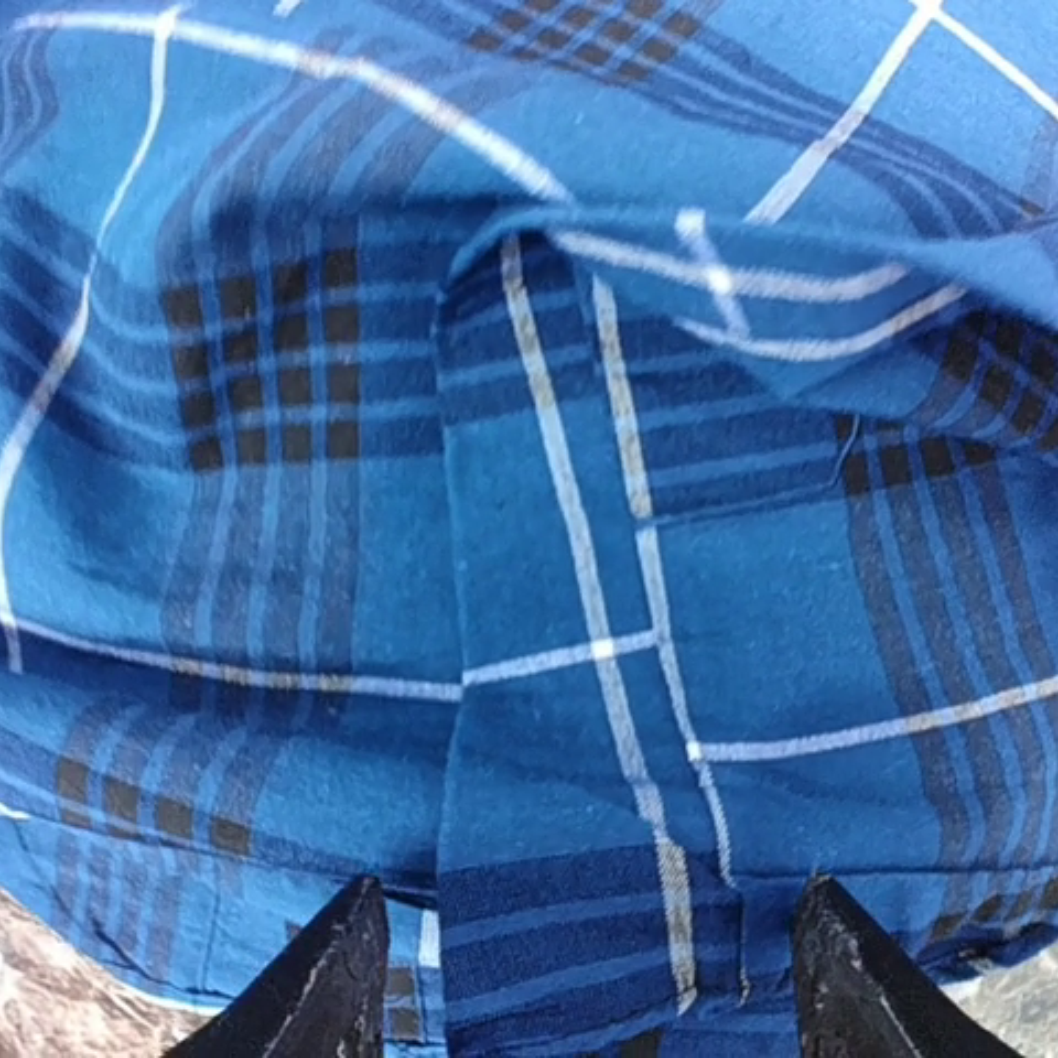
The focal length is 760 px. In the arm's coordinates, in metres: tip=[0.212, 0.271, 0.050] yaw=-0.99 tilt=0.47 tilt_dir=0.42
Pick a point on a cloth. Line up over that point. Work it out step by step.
Cloth: at (499, 446)
Where the gripper would land: (580, 842)
Error right in the picture: about -0.012 m
Error up in the picture: about 0.067 m
Picture right, in the arm's axes = (cos(yaw), sin(yaw)) = (cos(-0.99), sin(-0.99)) = (0.549, -0.836)
Picture up, in the arm's axes = (-sin(yaw), cos(yaw)) = (0.836, 0.549)
Move = error right * picture right + error up * picture up = -0.012 * (0.549, -0.836) + 0.067 * (0.836, 0.549) = (0.049, 0.047) m
Target = tip + move = (0.212, 0.271) + (0.049, 0.047) = (0.261, 0.318) m
Length of the move = sqrt(0.049^2 + 0.047^2) = 0.068 m
Lined up to begin with (within 0.02 m)? 0.068 >= 0.02, so no
